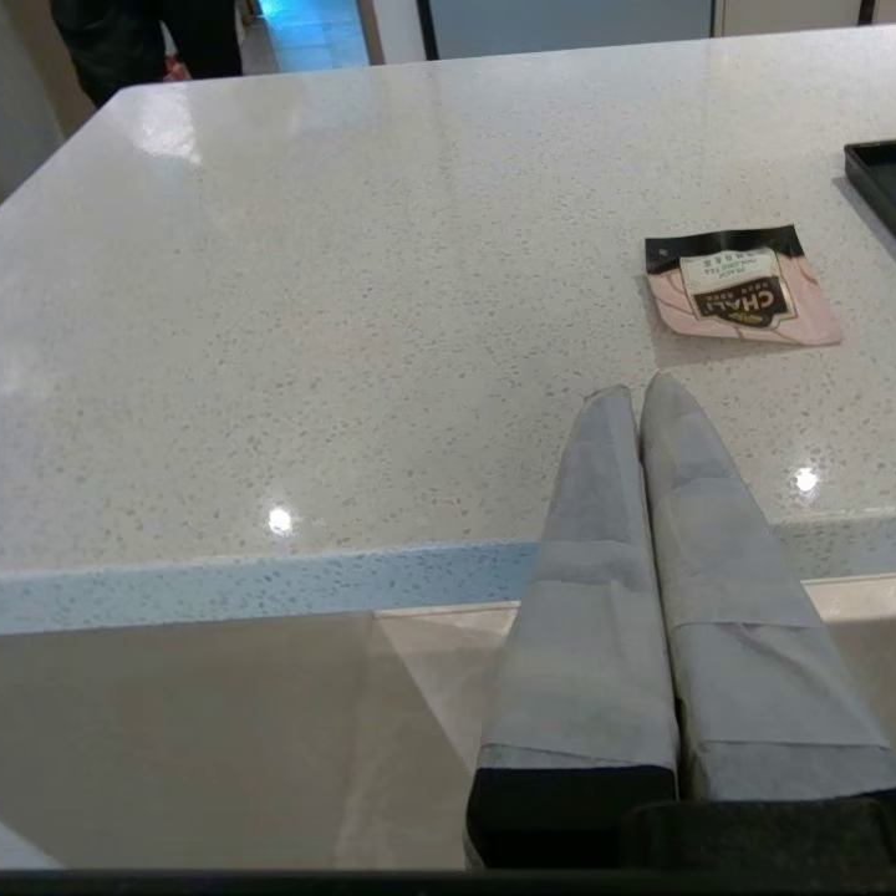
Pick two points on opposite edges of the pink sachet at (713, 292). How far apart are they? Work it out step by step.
Physical size ≈ 8.8 cm
Edge pixels: (655, 298), (819, 284)
Size in pixels = √((819 - 655)² + (298 - 284)²) = 165 px
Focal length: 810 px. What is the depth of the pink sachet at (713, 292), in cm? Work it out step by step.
Depth = focal length · physical size / size in pixels = 810 · 8.8 / 165 = 43.2 cm
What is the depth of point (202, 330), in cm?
44.3
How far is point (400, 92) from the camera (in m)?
0.65
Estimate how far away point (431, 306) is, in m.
0.44
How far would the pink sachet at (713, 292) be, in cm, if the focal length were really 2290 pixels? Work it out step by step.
Depth = focal length · physical size / size in pixels = 2290 · 8.8 / 165 = 122.1 cm
